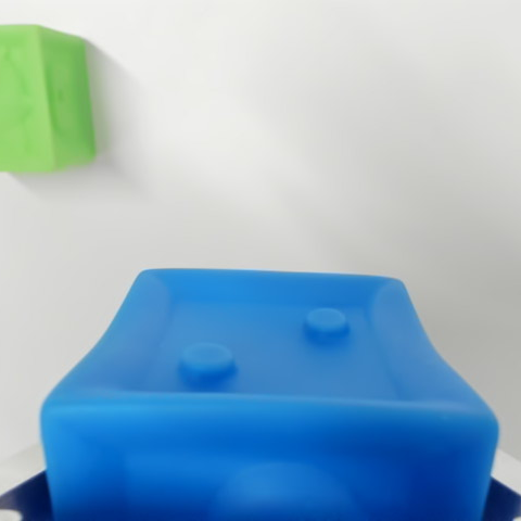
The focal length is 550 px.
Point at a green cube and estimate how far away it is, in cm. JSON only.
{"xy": [8, 109], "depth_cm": 21.5}
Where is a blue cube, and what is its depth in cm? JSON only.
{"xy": [329, 444], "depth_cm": 6.9}
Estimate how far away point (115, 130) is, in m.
0.265
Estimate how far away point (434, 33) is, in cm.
25.3
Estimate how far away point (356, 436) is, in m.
0.069
